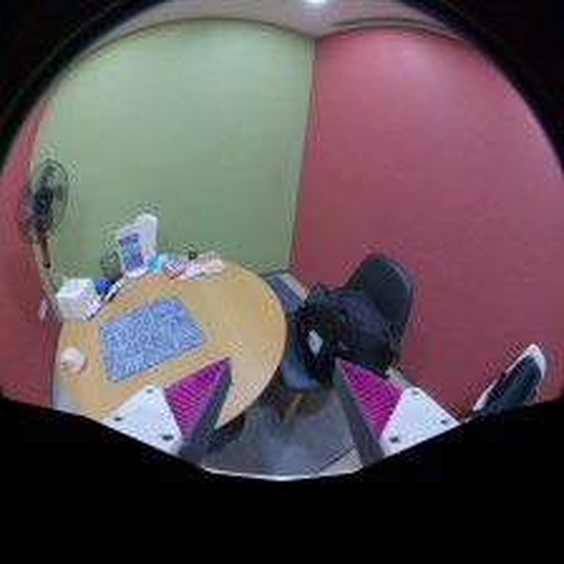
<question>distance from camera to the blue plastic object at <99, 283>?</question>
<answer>~608 mm</answer>
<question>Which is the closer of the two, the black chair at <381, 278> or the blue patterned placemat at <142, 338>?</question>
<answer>the blue patterned placemat</answer>
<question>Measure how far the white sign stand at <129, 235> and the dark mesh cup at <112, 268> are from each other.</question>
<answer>~146 mm</answer>
